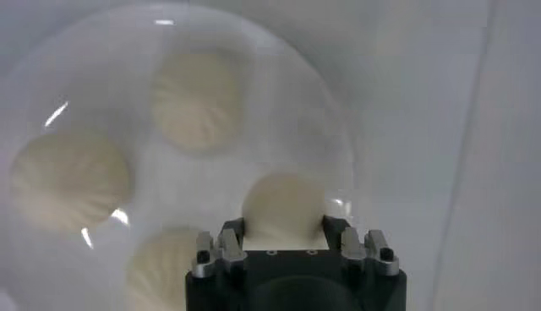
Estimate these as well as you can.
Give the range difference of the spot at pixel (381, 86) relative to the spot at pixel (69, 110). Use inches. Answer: About 3.1 in
